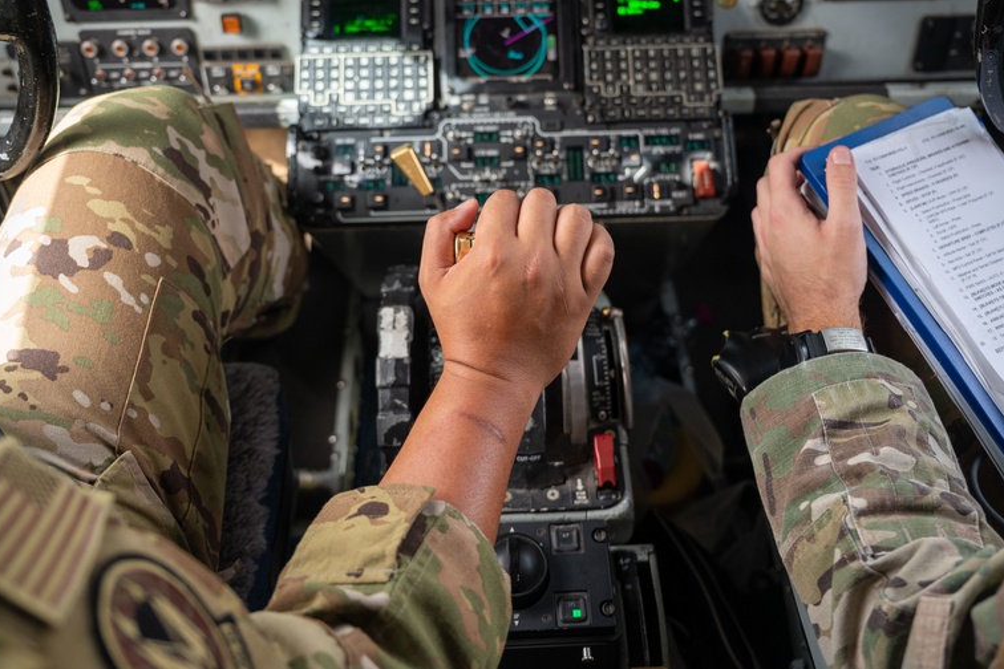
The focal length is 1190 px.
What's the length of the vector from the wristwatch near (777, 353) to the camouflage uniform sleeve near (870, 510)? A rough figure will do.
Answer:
about 13 centimetres
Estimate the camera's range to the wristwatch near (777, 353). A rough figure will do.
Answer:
about 72 centimetres
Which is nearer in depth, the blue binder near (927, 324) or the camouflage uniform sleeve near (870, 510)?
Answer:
the camouflage uniform sleeve
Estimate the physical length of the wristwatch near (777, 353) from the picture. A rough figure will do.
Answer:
about 9 centimetres
